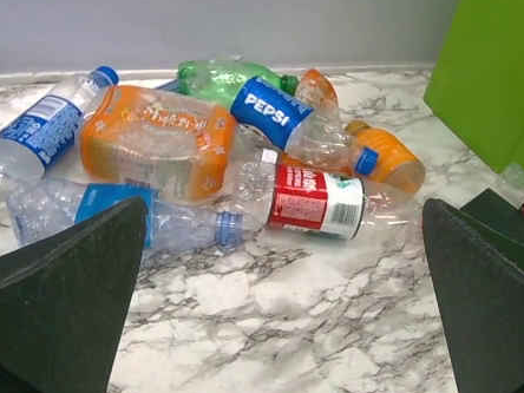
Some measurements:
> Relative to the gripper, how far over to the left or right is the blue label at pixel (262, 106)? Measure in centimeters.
Left 3.9 cm.
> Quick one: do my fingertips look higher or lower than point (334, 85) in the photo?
Lower.
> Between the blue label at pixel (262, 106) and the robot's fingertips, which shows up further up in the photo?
The blue label at pixel (262, 106).
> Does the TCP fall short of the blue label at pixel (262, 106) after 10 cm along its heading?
Yes.
